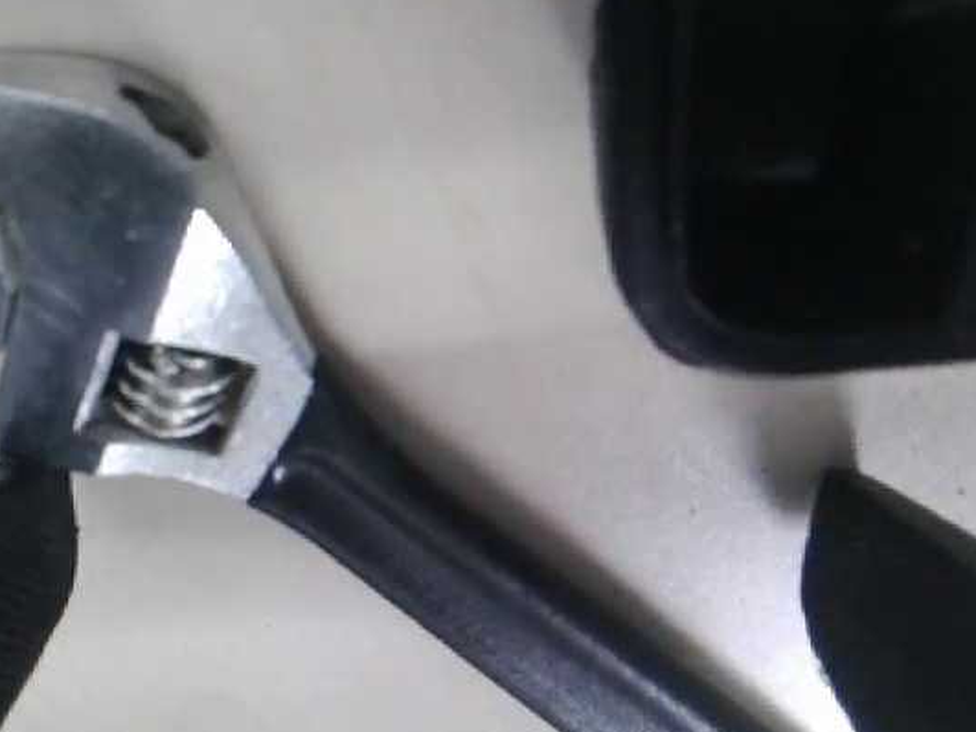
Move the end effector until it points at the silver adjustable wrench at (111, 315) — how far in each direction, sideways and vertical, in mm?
It needs 36 mm left and 37 mm up.
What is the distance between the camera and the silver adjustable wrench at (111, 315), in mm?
The camera is 100 mm from the silver adjustable wrench at (111, 315).
